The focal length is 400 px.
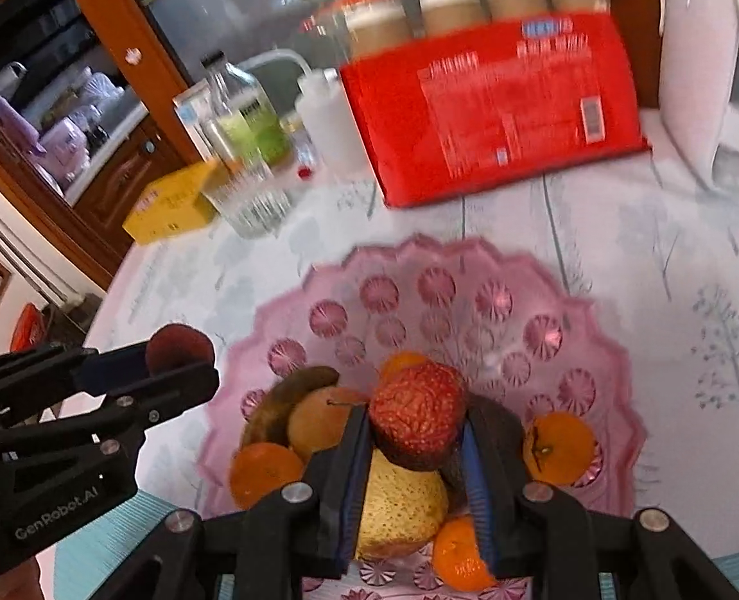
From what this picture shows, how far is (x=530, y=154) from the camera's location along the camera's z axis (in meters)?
0.33

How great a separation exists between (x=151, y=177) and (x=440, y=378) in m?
1.64

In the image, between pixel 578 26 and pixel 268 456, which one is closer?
pixel 268 456

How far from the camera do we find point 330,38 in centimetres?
30.9

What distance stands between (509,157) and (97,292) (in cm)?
146.1

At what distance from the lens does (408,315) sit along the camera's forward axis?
11.44 inches

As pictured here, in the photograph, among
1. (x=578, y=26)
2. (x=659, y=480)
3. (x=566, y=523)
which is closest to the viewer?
(x=566, y=523)

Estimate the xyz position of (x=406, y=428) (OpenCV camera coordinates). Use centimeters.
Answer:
(1.0, 3.6, 10.5)

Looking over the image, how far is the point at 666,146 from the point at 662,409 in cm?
31.4

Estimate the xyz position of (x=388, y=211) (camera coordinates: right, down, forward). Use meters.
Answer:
(0.019, -0.093, 0.403)

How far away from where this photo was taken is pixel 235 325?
0.39 metres

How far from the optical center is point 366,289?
0.968 feet

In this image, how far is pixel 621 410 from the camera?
0.17m

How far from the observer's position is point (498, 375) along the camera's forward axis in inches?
10.01

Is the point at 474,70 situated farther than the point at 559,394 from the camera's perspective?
Yes

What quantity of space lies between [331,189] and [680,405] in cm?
42.2

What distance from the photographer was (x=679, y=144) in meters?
0.30

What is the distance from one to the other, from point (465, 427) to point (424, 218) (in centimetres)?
30.0

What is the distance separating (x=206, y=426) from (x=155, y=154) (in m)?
1.45

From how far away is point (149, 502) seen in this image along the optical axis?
0.31 m

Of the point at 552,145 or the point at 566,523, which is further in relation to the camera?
the point at 552,145

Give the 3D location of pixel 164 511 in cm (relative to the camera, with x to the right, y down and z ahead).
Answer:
(-20.4, 19.7, 30.0)

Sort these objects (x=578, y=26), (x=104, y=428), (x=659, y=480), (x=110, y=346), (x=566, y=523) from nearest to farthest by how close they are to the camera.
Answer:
1. (x=566, y=523)
2. (x=104, y=428)
3. (x=659, y=480)
4. (x=578, y=26)
5. (x=110, y=346)
